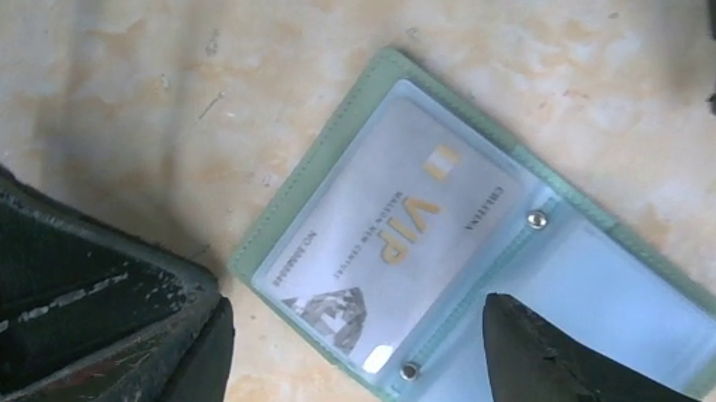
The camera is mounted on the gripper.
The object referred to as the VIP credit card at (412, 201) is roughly 8.9 cm long.
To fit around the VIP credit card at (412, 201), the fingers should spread 5.9 cm.
